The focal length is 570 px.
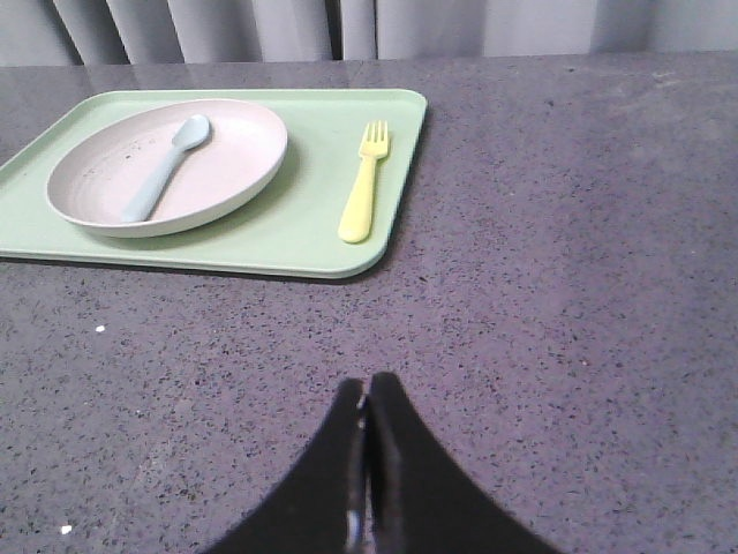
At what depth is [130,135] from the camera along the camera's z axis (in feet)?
1.758

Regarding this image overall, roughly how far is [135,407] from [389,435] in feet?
0.885

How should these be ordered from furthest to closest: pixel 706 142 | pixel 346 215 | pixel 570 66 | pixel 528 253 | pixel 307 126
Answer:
pixel 570 66 → pixel 307 126 → pixel 706 142 → pixel 346 215 → pixel 528 253

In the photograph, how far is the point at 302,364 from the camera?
1.073 ft

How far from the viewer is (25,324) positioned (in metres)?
0.377

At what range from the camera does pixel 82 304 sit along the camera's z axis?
38.7 cm

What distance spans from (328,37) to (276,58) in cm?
7.0

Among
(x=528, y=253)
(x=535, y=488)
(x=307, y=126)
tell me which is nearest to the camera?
(x=535, y=488)

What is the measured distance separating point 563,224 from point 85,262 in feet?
1.131

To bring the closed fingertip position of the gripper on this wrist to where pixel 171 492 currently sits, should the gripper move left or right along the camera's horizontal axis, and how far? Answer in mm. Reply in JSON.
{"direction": "left", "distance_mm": 97}

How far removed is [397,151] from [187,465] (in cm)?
30.4

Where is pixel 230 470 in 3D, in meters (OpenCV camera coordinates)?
(-0.067, 0.102, 0.282)

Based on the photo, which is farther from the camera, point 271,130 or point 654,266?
point 271,130

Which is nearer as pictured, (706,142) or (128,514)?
(128,514)

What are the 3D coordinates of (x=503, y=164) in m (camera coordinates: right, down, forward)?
(0.111, -0.080, 0.461)

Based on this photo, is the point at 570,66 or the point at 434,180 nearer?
the point at 434,180

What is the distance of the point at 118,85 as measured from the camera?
66.8 cm

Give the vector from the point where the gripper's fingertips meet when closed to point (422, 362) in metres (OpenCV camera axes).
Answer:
(0.029, 0.024, 0.202)

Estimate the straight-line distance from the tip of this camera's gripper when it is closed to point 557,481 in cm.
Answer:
17.9

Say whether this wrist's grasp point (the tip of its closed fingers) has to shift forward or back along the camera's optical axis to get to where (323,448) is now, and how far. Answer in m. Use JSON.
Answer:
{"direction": "back", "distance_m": 0.031}

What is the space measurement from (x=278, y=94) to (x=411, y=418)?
0.540 m

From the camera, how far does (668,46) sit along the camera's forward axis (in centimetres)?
60.0

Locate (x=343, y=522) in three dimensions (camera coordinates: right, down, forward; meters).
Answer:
(-0.003, 0.030, 0.067)

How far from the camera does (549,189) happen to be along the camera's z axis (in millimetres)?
427

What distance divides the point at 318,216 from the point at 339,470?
359mm

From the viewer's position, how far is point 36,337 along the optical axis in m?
0.368

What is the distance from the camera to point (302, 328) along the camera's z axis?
1.142 feet
